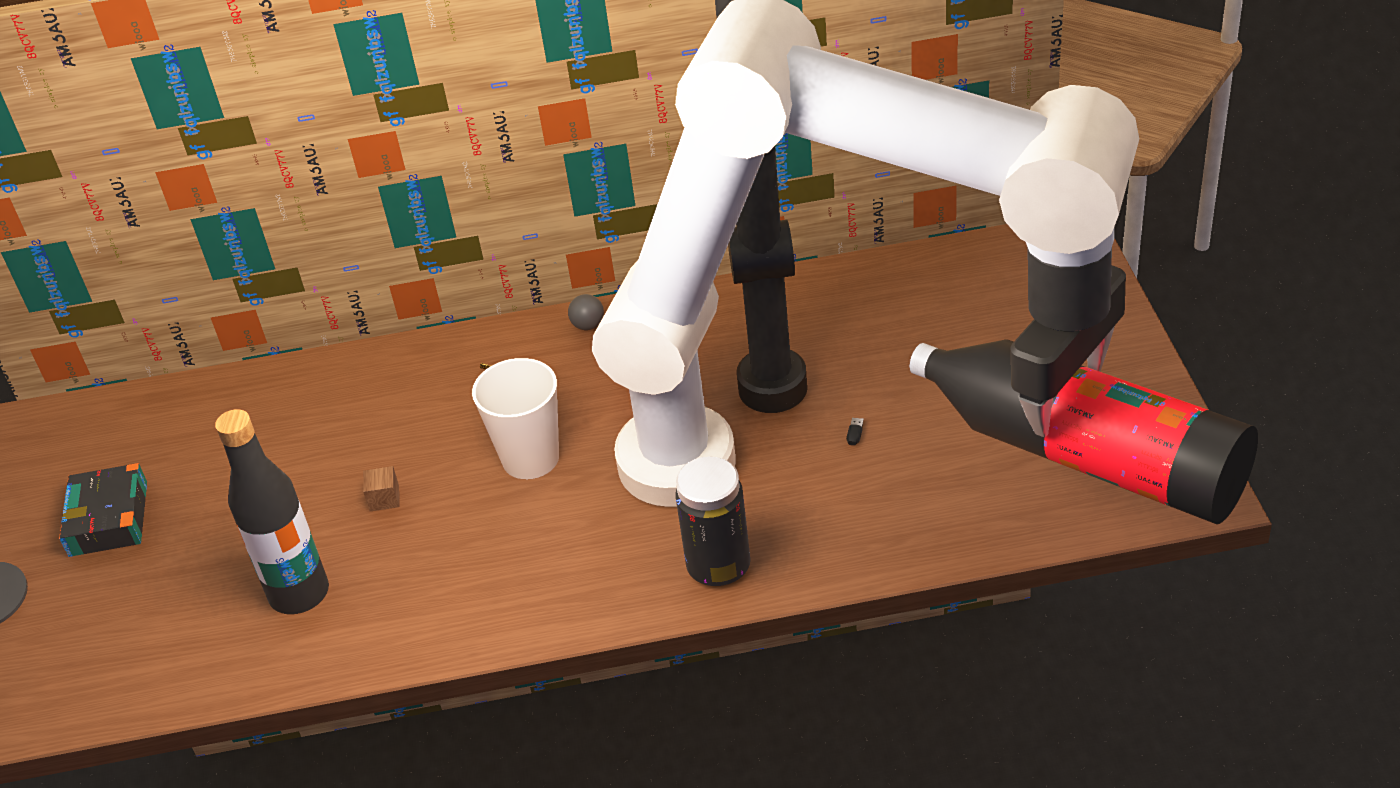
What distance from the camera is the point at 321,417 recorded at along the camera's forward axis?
187.8cm

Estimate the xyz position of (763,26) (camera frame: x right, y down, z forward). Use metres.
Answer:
(0.050, -0.289, 1.383)

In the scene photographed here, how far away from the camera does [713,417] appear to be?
5.813 ft

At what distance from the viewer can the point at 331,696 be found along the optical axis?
160.5 centimetres

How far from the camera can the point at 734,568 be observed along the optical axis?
1640 millimetres

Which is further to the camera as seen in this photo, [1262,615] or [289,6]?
[1262,615]

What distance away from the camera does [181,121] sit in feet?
6.41

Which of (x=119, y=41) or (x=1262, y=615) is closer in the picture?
(x=119, y=41)

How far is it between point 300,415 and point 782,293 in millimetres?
545

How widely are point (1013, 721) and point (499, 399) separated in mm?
1174

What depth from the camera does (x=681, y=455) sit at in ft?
5.64

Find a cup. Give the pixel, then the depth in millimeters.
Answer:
(526, 432), 1725 millimeters

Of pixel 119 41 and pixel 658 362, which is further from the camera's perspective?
pixel 119 41

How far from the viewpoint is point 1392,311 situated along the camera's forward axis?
3174 millimetres

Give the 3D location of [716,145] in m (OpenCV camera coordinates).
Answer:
(0.013, -0.199, 1.408)

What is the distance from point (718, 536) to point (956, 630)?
1.23m

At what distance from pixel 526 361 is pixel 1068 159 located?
25.62 inches

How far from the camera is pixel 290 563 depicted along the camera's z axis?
5.366 ft

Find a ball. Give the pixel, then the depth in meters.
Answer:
(585, 312), 1.912 meters
